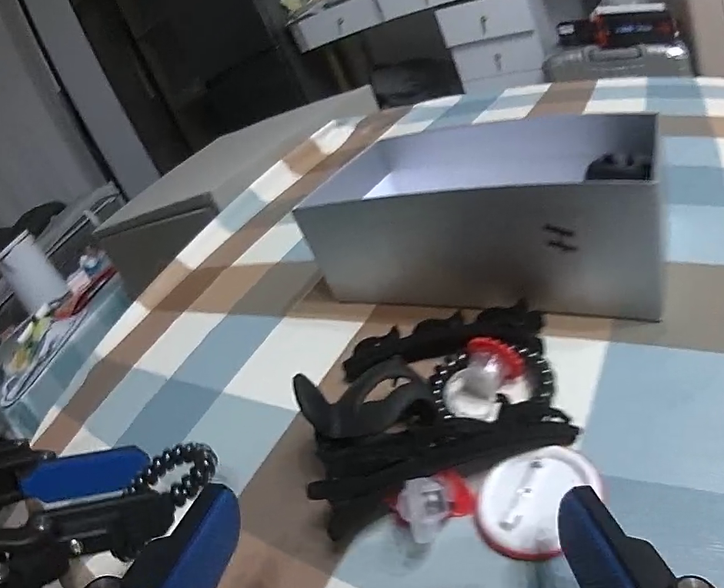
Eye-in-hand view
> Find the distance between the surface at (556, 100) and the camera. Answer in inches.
18.8 in
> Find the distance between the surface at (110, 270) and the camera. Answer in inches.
39.2 in
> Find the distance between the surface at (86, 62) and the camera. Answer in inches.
94.2 in
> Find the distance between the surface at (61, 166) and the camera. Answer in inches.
113.4 in
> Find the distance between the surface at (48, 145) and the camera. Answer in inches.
109.7 in
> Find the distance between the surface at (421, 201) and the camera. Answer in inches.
8.1 in
